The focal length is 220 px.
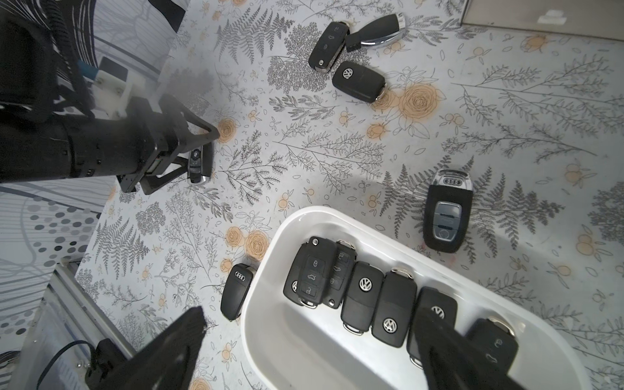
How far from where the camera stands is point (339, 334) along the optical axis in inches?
9.62

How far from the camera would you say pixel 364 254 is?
25.0cm

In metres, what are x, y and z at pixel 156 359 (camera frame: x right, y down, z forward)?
(-0.047, 0.047, 0.067)

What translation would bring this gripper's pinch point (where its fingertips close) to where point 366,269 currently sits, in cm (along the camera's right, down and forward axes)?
(6.0, 2.2, 13.6)

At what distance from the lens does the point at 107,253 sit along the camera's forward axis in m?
0.408

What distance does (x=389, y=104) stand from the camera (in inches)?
10.57

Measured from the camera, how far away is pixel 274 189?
30.6cm

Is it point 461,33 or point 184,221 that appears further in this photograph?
point 184,221

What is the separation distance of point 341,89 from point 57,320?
0.649 metres

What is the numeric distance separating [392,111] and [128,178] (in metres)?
0.329

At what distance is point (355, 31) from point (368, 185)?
203 millimetres

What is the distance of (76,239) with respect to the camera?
47.2 cm

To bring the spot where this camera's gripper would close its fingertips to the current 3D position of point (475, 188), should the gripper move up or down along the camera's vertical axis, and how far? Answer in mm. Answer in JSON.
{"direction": "up", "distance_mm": 57}

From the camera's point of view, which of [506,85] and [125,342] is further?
[125,342]

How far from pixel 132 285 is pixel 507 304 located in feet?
1.632

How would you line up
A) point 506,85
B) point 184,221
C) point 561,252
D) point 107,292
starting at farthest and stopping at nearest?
point 107,292 > point 184,221 > point 506,85 > point 561,252

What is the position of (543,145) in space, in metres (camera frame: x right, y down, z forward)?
(0.226, -0.044, 0.210)

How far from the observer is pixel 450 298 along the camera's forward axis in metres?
0.203

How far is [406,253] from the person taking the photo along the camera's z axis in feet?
0.587

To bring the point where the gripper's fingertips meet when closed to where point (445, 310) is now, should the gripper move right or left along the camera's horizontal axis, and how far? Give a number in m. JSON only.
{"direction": "right", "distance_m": 0.125}

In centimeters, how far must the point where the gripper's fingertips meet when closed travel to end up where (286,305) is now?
19.3

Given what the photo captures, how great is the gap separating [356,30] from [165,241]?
419 mm

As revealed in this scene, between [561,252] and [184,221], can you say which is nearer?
[561,252]

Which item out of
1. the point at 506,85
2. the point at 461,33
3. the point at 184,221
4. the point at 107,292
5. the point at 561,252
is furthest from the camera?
the point at 107,292

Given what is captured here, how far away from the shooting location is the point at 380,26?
273 mm

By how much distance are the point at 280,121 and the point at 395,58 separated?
167 mm

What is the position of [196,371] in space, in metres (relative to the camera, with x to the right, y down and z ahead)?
(-0.156, 0.230, 0.304)
